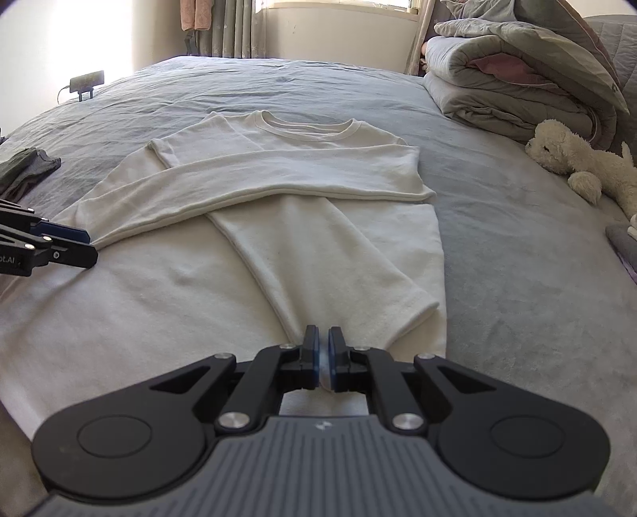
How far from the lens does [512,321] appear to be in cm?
17.7

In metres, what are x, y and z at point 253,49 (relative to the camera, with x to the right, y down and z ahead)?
(-0.583, -1.848, 2.007)

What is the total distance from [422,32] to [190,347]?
2.464 m

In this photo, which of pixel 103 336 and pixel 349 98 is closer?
pixel 103 336

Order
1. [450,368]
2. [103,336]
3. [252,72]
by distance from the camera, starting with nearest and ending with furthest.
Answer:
[450,368]
[103,336]
[252,72]

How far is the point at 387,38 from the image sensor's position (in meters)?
1.857

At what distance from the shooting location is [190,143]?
1.094 feet

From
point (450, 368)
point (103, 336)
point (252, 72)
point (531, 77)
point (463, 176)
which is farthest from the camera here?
point (252, 72)

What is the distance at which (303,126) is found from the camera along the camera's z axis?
0.406 metres

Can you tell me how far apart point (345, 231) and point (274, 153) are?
0.150 m

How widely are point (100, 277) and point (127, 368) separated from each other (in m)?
0.085

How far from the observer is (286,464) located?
44mm

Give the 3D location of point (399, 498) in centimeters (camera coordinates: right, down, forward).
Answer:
(1.3, 3.8, 3.5)

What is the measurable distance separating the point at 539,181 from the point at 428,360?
0.479 metres

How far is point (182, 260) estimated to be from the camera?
0.623 feet

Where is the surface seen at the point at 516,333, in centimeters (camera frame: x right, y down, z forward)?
(13.6, 4.8, 16.9)

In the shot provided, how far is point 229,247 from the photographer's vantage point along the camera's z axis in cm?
20.3

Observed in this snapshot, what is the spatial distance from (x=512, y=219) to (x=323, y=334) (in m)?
0.271

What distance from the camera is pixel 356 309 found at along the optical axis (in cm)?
16.9

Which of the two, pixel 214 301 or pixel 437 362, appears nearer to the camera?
pixel 437 362

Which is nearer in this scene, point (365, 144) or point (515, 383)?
point (515, 383)

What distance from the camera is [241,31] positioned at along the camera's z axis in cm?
189.5

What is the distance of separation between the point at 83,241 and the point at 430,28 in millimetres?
2496
